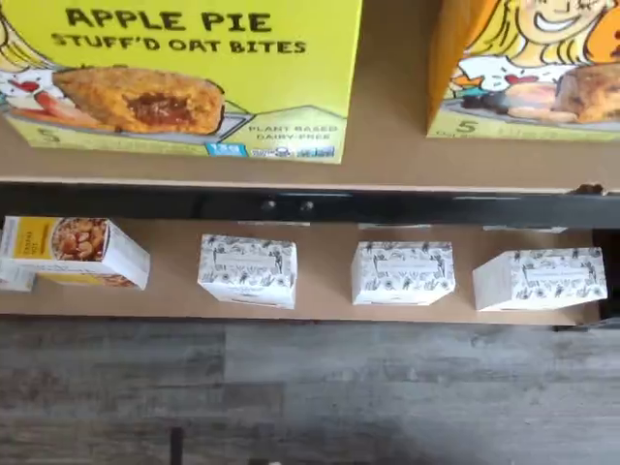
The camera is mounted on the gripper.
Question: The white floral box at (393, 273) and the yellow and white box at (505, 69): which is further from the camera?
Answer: That would be the white floral box.

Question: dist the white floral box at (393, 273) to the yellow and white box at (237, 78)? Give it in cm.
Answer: Around 55.7cm, point to point.

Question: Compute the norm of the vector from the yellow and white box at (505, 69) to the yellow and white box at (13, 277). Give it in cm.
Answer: Roughly 83.6cm.

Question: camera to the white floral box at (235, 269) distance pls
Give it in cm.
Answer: It's about 75.5cm away.

